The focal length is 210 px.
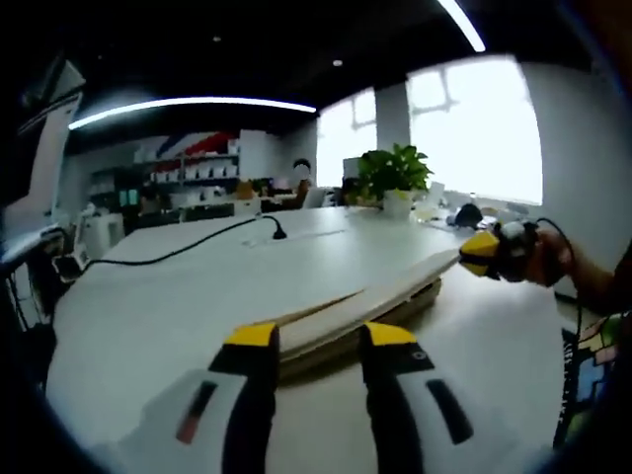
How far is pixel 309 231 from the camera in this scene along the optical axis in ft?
2.047

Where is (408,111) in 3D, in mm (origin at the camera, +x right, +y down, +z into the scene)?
(1187, -1693, 2300)

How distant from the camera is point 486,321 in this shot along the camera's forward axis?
0.157m

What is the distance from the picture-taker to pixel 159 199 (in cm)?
322.2

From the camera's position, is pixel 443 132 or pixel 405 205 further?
pixel 443 132

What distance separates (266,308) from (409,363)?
18.1cm

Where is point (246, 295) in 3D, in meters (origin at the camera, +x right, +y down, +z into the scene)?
(-0.095, 0.078, 0.241)

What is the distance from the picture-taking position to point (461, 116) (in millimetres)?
1750

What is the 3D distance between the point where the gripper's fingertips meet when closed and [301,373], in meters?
0.054

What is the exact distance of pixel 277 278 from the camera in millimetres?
294

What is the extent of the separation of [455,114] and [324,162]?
2.765 meters

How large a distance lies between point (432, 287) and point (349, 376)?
14.1cm

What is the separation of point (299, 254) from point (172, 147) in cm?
496.5

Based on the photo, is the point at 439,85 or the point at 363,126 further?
the point at 363,126

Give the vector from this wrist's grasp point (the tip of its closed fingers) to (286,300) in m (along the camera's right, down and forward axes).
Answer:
(-0.039, 0.029, 0.111)

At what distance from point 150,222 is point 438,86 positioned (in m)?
4.948

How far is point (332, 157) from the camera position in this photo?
3850mm

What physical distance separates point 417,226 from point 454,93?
2382 millimetres

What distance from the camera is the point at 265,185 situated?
3190 mm

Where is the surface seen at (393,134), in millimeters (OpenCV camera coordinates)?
(1023, -1423, 2595)

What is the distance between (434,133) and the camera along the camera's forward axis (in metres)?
2.135

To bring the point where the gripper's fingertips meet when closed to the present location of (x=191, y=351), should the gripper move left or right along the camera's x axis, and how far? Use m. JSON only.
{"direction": "left", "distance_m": 0.112}

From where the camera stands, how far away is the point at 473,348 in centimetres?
12.6

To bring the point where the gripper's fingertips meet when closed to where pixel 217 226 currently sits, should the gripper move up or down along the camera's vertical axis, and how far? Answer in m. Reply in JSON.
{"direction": "up", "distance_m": 0.080}

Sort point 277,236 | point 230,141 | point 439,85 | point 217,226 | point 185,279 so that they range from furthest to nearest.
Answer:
point 230,141 > point 439,85 > point 217,226 > point 277,236 > point 185,279

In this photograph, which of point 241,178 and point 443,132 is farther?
point 241,178

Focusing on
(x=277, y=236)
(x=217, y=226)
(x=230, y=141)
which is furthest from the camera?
(x=230, y=141)
